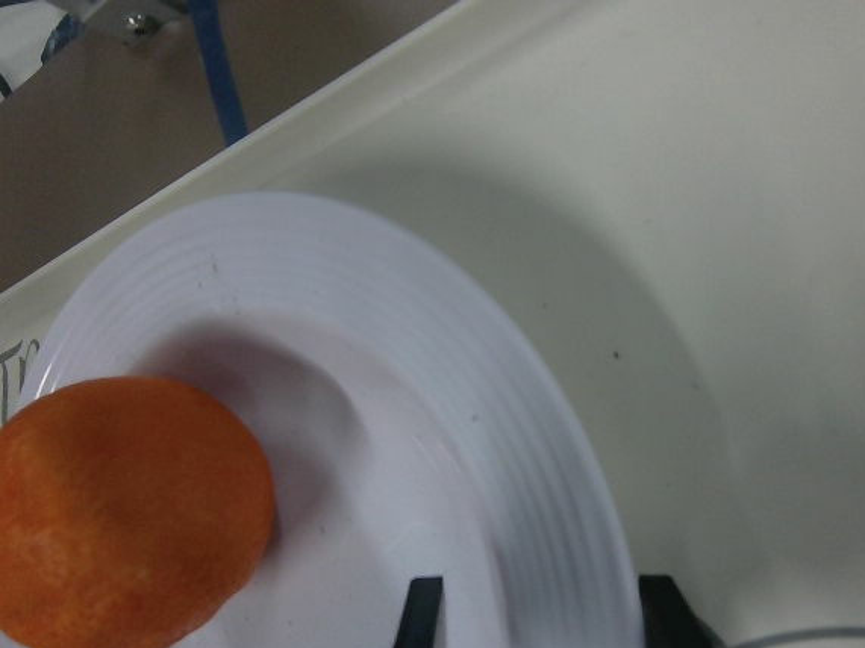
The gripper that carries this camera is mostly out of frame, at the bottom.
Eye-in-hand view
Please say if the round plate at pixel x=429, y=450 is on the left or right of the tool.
left
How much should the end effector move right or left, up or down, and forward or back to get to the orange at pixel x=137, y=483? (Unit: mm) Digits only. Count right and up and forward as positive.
(-91, 32, 0)
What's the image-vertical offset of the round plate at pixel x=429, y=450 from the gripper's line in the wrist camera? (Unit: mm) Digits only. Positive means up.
35
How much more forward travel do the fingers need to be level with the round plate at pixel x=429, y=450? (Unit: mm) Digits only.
23
